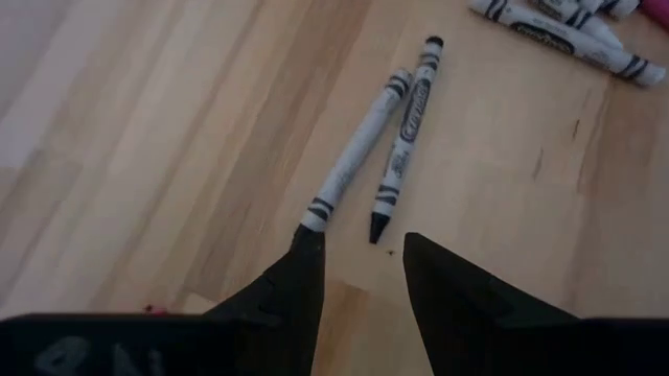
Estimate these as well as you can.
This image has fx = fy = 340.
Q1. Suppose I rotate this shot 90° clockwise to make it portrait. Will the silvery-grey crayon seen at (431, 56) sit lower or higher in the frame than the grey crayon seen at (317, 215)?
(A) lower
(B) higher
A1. (A)

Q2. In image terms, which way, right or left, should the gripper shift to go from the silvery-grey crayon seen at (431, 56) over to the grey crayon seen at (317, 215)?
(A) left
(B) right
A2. (A)

